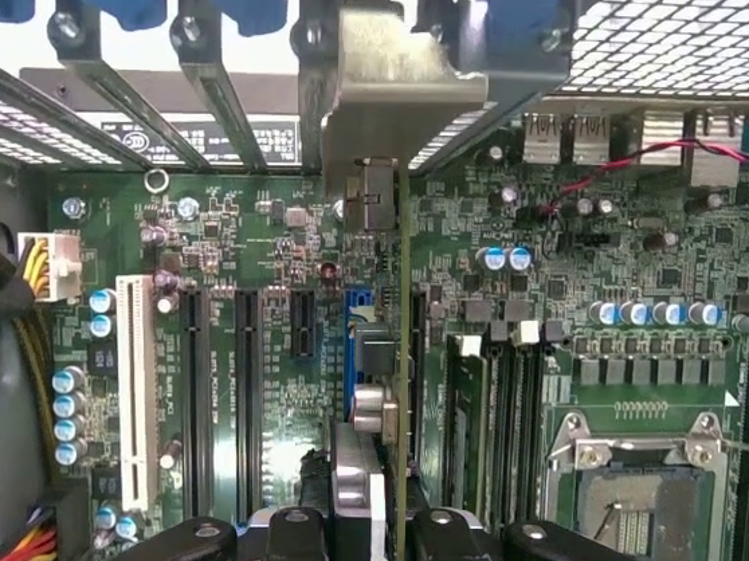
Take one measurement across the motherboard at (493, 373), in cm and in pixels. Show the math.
True size ~ 27.4 cm
Edges: (55, 358), (747, 382)
Size in the image = sqrt((747 - 55)**2 + (382 - 358)**2) = 692 px
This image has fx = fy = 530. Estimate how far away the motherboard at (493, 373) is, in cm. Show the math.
Depth = focal length * true size / size in the image = 530 * 27.4 / 692 = 21.0 cm
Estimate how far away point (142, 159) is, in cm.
17.7
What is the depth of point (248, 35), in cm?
8.6
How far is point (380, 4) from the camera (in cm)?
8.9
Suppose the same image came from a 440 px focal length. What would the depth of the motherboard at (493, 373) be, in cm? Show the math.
Depth = focal length * true size / size in the image = 440 * 27.4 / 692 = 17.4 cm
